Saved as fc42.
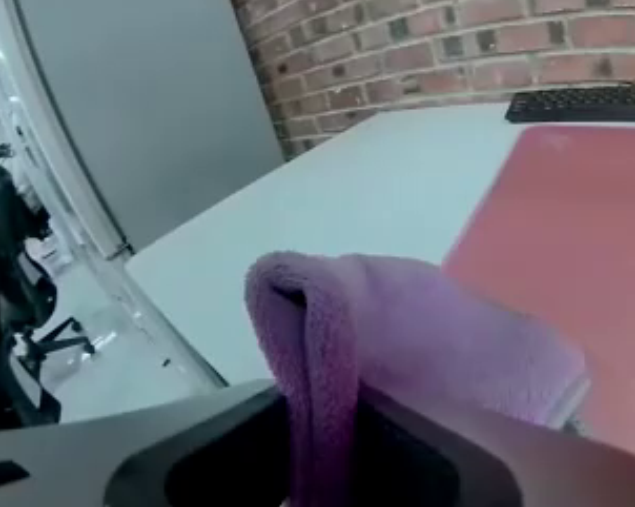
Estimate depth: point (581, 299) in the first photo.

Approximately 13.8 cm

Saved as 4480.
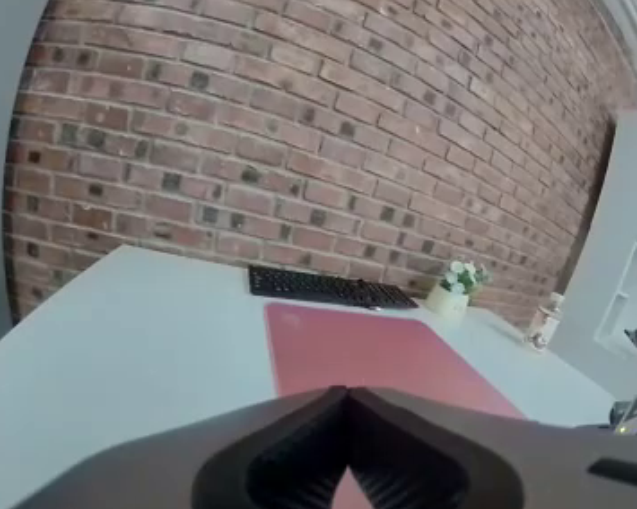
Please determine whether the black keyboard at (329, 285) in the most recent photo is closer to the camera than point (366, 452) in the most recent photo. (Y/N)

N

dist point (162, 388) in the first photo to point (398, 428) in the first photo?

Approximately 151.1 cm

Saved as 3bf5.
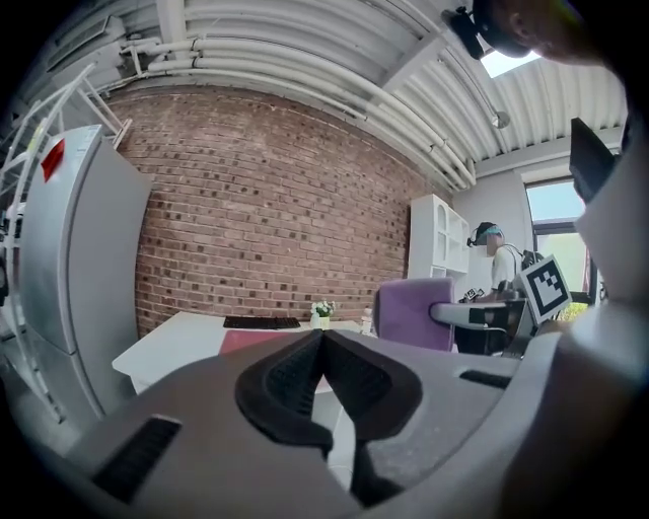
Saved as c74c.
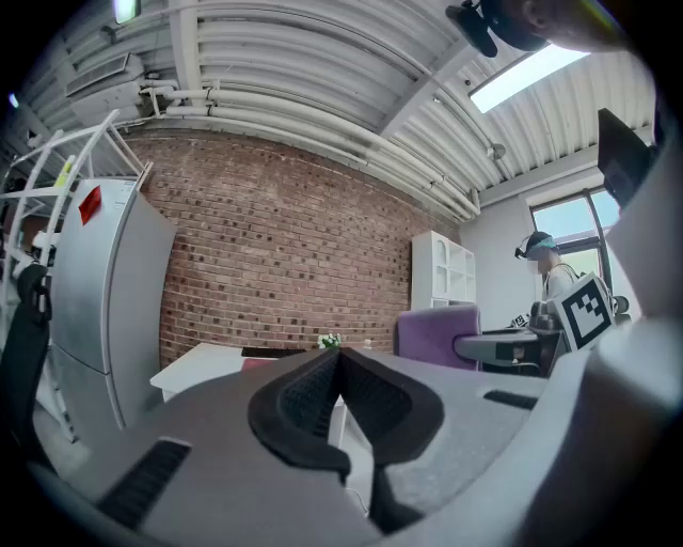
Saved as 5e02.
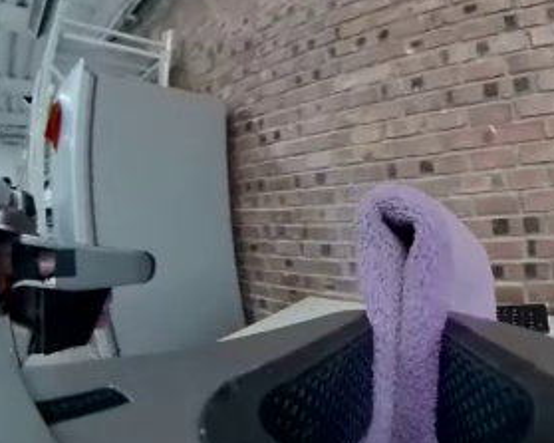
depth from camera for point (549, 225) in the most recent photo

Approximately 50.4 cm

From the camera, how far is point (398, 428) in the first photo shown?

Approximately 7.6 cm

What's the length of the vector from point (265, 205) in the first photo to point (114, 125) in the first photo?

Approximately 42.2 cm

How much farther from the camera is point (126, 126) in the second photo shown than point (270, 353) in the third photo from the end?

44.3 cm

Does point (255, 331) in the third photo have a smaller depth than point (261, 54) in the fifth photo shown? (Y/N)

Y

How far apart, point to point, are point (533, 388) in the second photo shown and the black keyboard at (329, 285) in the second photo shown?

Approximately 52.1 cm

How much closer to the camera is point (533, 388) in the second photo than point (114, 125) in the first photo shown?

11.6 cm

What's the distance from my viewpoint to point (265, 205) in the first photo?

Approximately 39.2 cm

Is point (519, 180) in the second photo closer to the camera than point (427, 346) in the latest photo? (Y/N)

N

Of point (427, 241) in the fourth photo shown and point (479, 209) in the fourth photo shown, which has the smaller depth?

Point (427, 241) in the fourth photo shown

